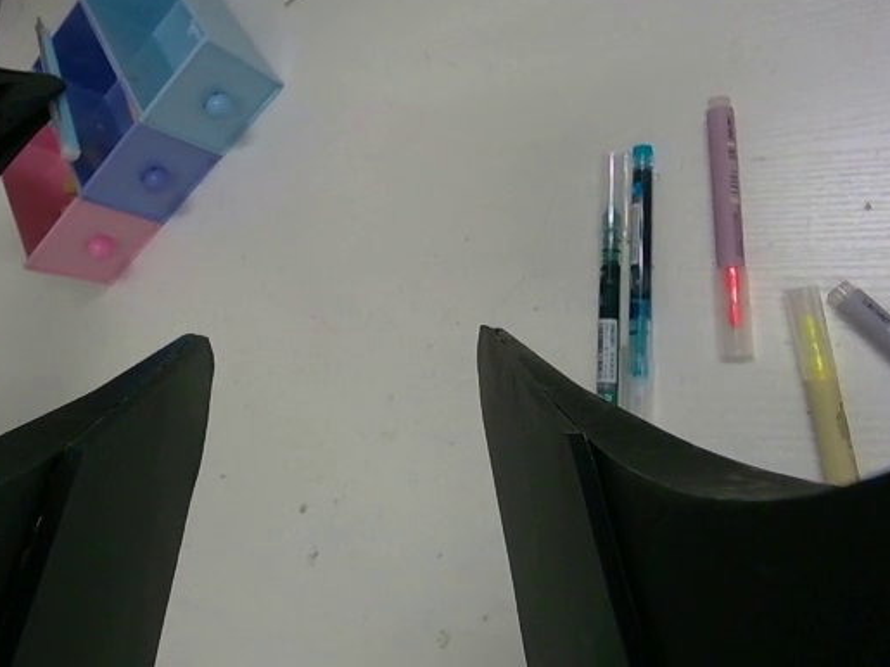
From the middle of the image, which direction, right or left, should a sideways sweep go so that it meets the yellow pen at (804, 303) on its way to the border? -> Right.
Sliding the yellow pen at (804, 303) straight sideways out of the frame, which way is the longer trip, right or left? -> Left.
From the camera's view, which way would the pink pen at (735, 322) have to be slid to move it away from the gripper, left or right? -> Right.
